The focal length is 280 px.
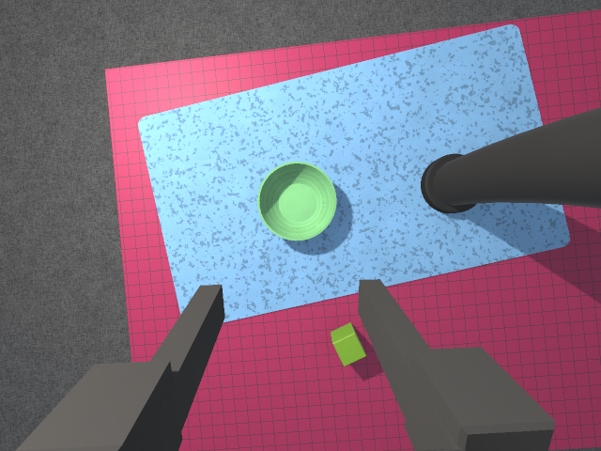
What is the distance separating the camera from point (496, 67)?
0.438 m

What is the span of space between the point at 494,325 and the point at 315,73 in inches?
19.28

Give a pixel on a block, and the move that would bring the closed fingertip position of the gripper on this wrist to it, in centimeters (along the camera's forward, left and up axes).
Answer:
(347, 344), offset (26.5, -7.3, -13.5)

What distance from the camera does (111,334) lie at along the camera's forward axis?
107.8cm

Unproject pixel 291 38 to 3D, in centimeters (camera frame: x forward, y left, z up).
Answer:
(105.7, 3.4, 70.5)

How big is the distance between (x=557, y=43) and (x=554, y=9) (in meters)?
0.934

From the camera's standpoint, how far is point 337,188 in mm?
447

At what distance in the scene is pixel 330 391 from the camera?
1.470 ft

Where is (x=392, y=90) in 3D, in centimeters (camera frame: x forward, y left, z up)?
(44.4, -14.7, 21.4)

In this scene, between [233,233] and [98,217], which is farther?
[98,217]

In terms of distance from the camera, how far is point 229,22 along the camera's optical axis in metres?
1.066

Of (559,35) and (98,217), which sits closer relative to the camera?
(559,35)

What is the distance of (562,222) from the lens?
433 mm

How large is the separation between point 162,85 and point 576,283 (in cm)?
73.0

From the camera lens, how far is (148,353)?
459mm

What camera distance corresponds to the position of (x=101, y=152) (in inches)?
42.63

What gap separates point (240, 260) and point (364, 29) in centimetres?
104.5

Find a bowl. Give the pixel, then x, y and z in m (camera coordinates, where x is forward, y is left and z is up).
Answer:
(297,201), at (0.445, 0.005, 0.038)
